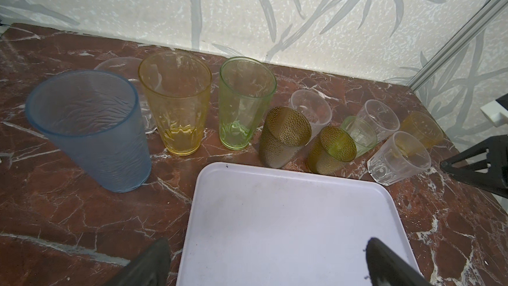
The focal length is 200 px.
Q: With respect to the gripper, is the tray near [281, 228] located on the left or on the right? Answer in a sentence.
A: To bring the tool in line with the tray, nudge it right.
Q: What lateral and vertical jog brings the TCP onto the line toward the twin amber tumbler near [169, 72]? Answer in a sentence.
A: Lining up the fingers on the twin amber tumbler near [169, 72] means moving them 13.9 cm to the left and 4.2 cm up.
